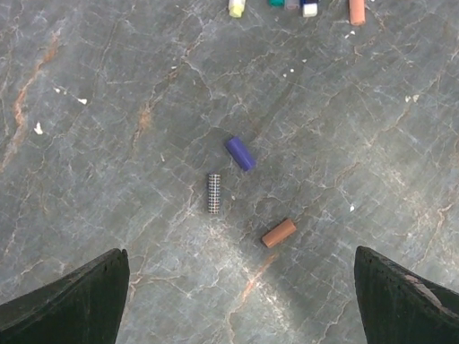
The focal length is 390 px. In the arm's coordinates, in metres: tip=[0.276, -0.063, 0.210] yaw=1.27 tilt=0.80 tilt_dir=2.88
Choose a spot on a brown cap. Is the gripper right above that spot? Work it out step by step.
Brown cap: pixel (284, 229)
Spot straight below the gripper: (250, 207)
Gap right in the image ≈ 0.030 m
Gap up in the image ≈ -0.019 m
Image right, in the arm's axes = (cos(yaw), sin(yaw)) = (cos(1.27), sin(1.27)) = (0.296, 0.955)
Image up, in the arm's axes = (-sin(yaw), cos(yaw)) = (-0.955, 0.296)
Move = gap right × image right + gap up × image up = 0.030 × (0.296, 0.955) + (-0.019) × (-0.955, 0.296) = (0.027, 0.023) m
New position = tip + move = (0.276, -0.063) + (0.027, 0.023) = (0.303, -0.040) m
Distance to move = √(0.027² + 0.023²) = 0.035 m
Lined up (within 0.02 m)? 0.035 ≥ 0.02, so no
